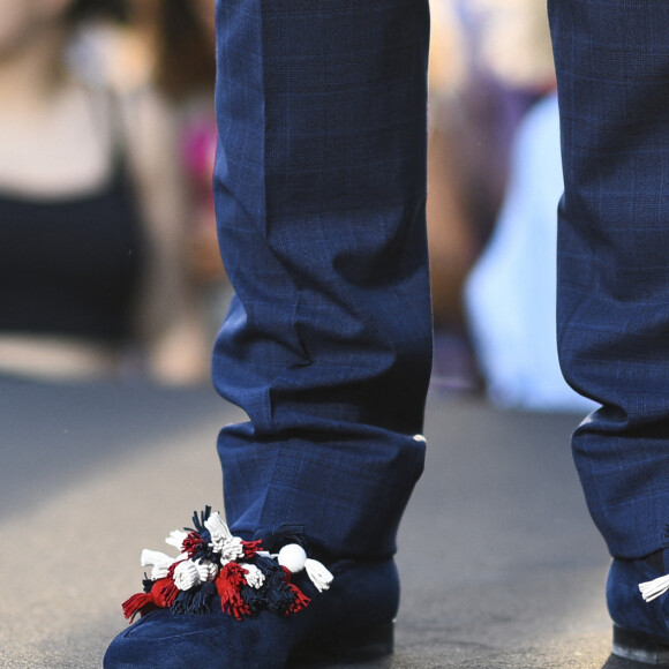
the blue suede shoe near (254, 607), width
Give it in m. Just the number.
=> 0.10
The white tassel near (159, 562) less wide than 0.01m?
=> no
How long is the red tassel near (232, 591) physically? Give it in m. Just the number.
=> 0.05
